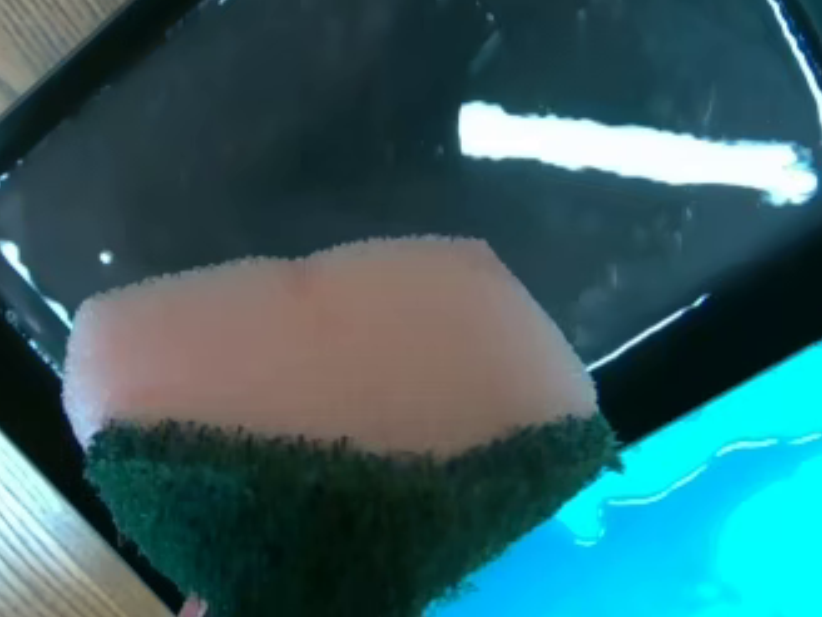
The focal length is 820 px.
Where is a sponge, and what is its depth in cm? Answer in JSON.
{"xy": [337, 420], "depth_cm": 6.9}
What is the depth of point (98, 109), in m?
0.258
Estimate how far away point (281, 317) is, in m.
0.078
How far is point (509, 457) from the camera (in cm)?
6.9
